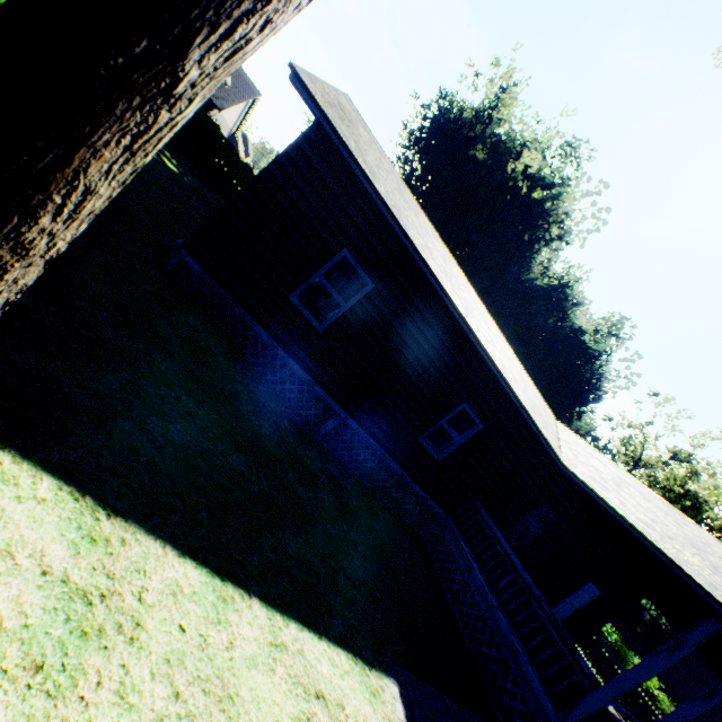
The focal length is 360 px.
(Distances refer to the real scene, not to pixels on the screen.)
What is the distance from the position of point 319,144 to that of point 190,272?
3.55m

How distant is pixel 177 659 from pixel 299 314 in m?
6.02

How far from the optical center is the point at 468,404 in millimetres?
9570

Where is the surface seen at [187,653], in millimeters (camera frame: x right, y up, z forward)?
(-1479, -2501, 3084)

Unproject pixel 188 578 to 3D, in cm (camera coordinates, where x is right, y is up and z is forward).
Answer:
(-171, -215, 358)

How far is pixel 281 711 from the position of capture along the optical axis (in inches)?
135

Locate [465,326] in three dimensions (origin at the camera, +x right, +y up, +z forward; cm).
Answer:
(213, 70, 736)

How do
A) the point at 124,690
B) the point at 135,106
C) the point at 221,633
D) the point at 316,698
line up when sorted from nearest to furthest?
1. the point at 135,106
2. the point at 124,690
3. the point at 221,633
4. the point at 316,698

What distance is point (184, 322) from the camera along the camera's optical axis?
677cm

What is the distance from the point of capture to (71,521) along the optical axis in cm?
303

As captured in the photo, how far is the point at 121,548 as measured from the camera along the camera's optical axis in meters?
3.22

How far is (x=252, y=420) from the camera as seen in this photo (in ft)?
22.9

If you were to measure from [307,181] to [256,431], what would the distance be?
4916mm

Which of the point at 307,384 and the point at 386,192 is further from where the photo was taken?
the point at 307,384

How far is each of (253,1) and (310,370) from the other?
690 centimetres

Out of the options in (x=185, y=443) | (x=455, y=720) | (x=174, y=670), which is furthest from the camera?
(x=455, y=720)

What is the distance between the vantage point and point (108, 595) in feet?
9.48

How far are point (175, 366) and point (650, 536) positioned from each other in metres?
9.51

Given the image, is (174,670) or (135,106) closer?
(135,106)

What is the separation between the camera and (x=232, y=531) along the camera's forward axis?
4.52 meters

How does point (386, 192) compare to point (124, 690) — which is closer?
point (124, 690)

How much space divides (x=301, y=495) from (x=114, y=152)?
589 centimetres

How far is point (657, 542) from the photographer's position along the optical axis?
702 centimetres
